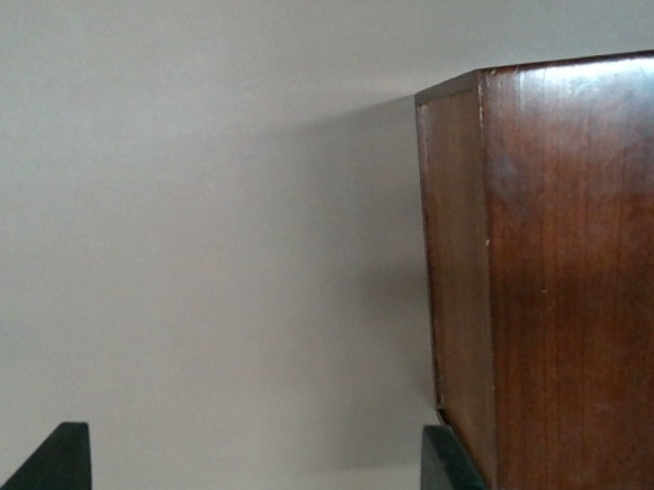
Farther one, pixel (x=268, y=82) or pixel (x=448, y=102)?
I think pixel (x=268, y=82).
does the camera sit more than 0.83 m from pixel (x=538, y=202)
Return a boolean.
false
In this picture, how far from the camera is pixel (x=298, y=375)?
Depth: 0.623 m.
